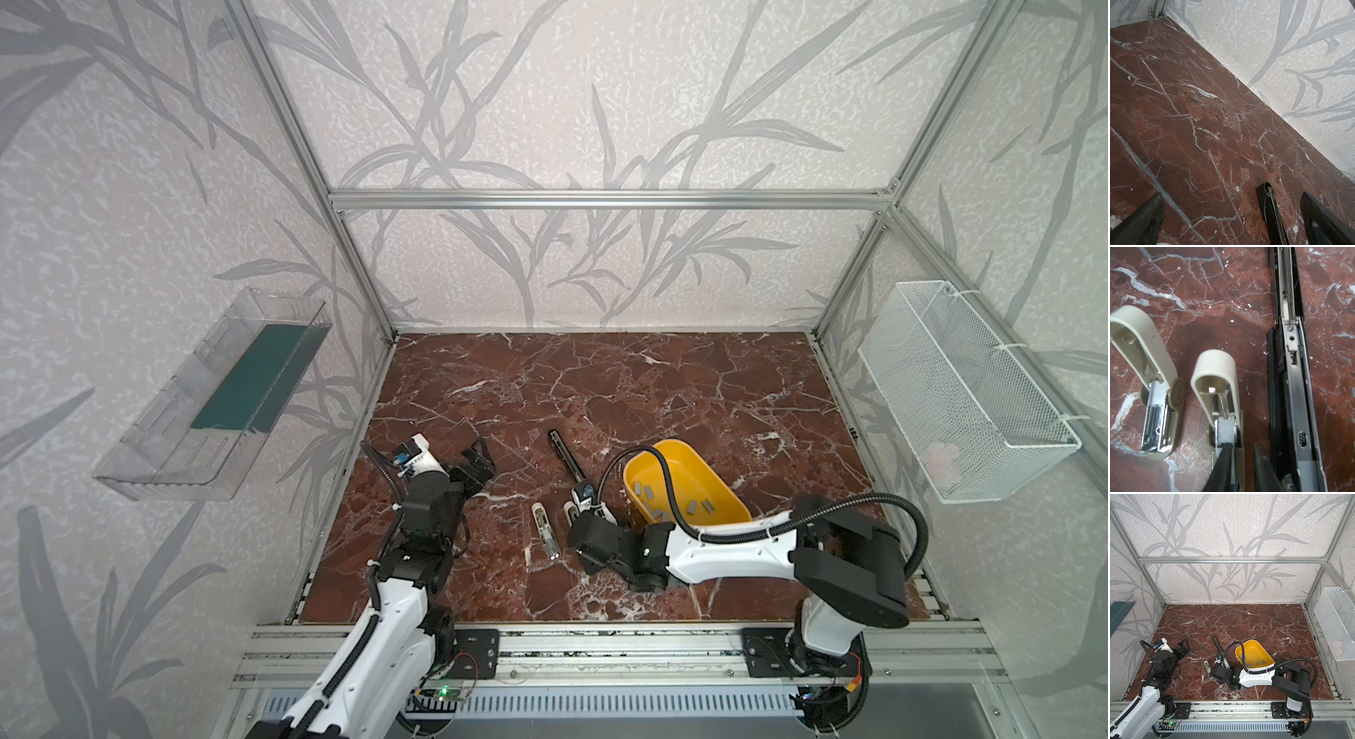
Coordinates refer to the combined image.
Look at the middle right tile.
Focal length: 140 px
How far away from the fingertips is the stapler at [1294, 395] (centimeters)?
It measures 5.3 cm.
